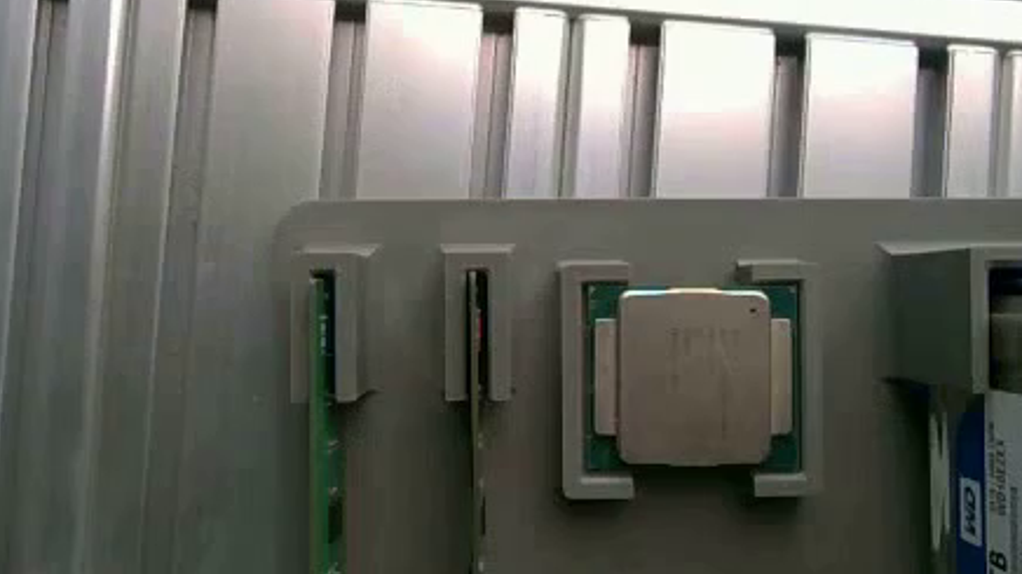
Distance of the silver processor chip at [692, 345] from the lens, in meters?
About 0.225 m.

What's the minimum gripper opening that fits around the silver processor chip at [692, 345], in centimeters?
About 3.7 cm.

